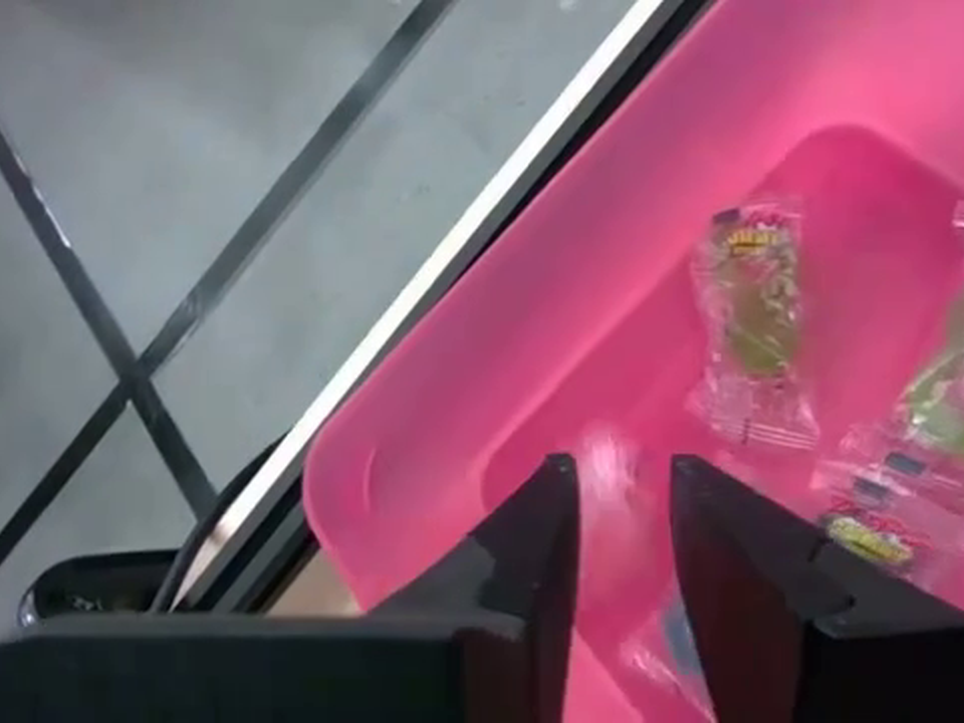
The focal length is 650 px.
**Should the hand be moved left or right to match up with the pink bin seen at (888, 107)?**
The pink bin seen at (888, 107)? right.

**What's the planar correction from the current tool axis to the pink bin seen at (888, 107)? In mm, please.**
It's 78 mm to the right and 62 mm up in the gripper's frame.

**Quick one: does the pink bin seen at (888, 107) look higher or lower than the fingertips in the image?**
In the image, the pink bin seen at (888, 107) appears higher than the fingertips.

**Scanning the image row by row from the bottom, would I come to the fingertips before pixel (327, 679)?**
No.

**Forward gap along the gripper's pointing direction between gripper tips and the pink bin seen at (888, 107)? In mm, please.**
94 mm ahead.

